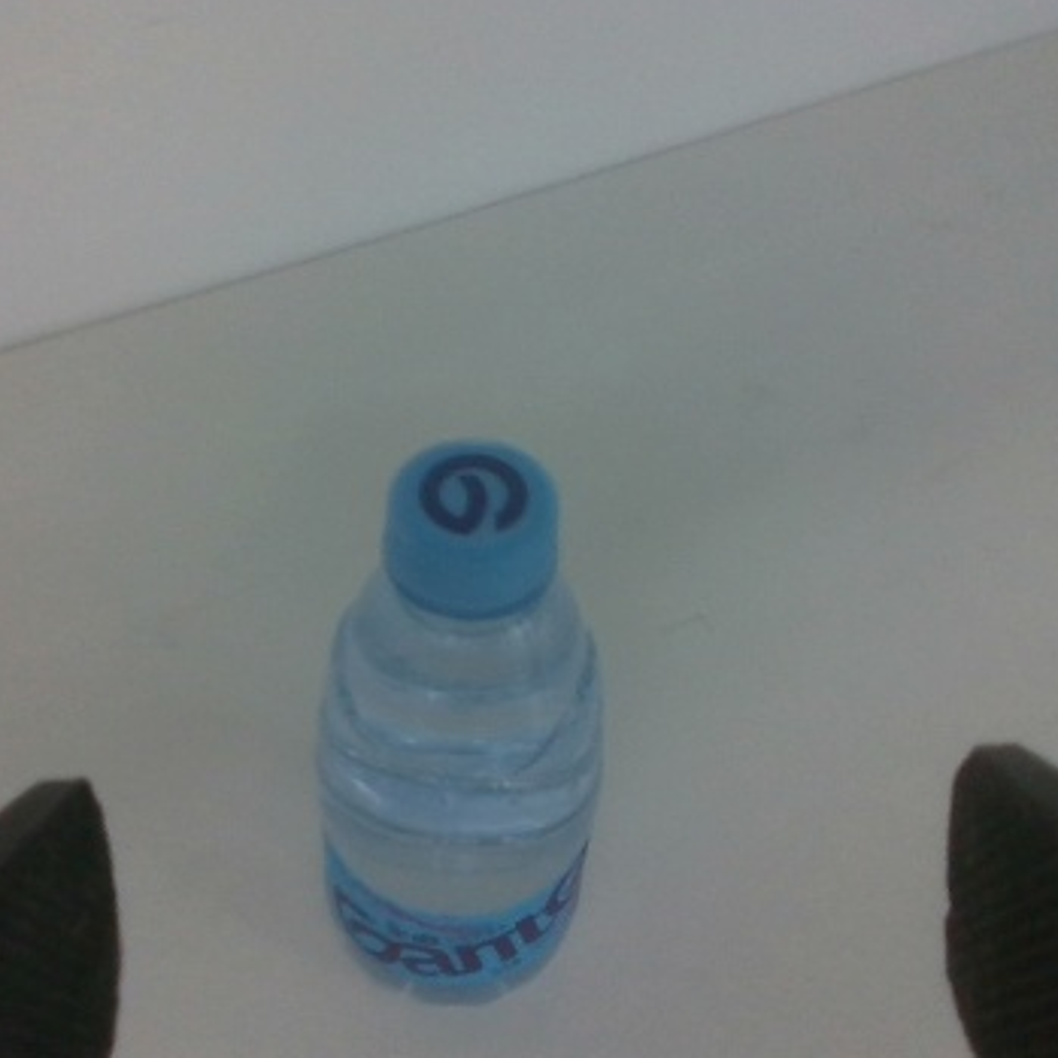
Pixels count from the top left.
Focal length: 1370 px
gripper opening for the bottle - 61 millimetres
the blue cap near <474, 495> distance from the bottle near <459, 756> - 57 millimetres
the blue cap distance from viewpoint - 256 millimetres
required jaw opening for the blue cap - 32 millimetres
